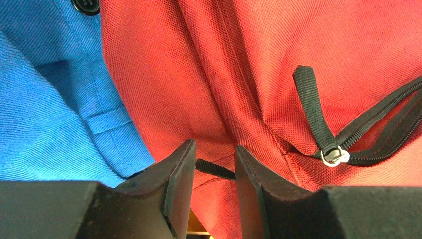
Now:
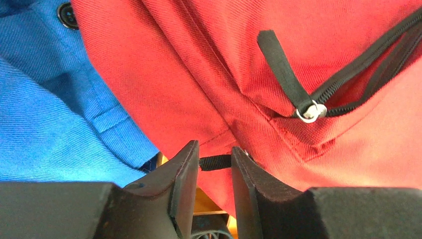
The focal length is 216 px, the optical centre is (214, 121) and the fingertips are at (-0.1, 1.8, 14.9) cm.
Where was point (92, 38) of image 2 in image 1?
[111, 33]
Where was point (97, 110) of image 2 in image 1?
[95, 109]
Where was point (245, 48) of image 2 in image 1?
[277, 79]
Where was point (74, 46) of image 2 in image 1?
[82, 33]
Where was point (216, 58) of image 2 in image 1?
[243, 82]
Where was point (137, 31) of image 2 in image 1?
[165, 36]
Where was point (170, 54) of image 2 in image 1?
[194, 67]
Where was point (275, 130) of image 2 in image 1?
[289, 165]
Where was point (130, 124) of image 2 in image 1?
[129, 130]
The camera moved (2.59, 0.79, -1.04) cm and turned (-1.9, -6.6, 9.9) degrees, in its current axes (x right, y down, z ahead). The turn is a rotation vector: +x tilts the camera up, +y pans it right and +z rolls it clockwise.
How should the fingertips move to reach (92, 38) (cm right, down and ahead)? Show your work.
Match in image 1: (111, 33)
Lens distortion: small
Corrected for the turn = (111, 33) rotated by (1.9, 6.6, -9.9) degrees = (126, 46)
Disparity in x = 126 - 92 = 34 px
Pixels from centre = 126 - 214 = -88 px
Depth = (focal length * move right - pixels from centre * move ahead) / disparity = (216 * 2.59 - (-88) * (-1.04)) / 34 = (559.44 - 91.52) / 34 = 467.92 / 34 = 13.8 cm
Right of the camera ≈ -8.0 cm
Down from the camera ≈ -5.4 cm
Offset = (right, down, depth) - fingertips = (-8.0, -5.4, 13.8) - (-0.1, 1.8, 14.9) = (-7.9, -7.2, -1.1) cm
Would the fingertips close on that exact spot? no
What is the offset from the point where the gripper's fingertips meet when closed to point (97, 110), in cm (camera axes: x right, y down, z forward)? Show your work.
Match in image 1: (95, 109)
Lens distortion: small
Corrected for the turn = (95, 109) rotated by (1.9, 6.6, -9.9) degrees = (125, 120)
Disparity in x = 125 - 97 = 28 px
Pixels from centre = 125 - 214 = -89 px
Depth = (focal length * move right - pixels from centre * move ahead) / disparity = (216 * 2.59 - (-89) * (-1.04)) / 28 = (559.44 - 92.56) / 28 = 466.88 / 28 = 16.7 cm
Right of the camera = (x - centre x) * depth / focal length = (97 - 214) * 16.7 / 216 = -9.0 cm
Down from the camera = (y - centre y) * depth / focal length = (110 - 121) * 16.7 / 216 = -0.9 cm
Offset = (right, down, depth) - fingertips = (-9.0, -0.9, 16.7) - (-0.1, 1.8, 14.9) = (-8.9, -2.7, 1.8) cm
Would the fingertips close on that exact spot? no
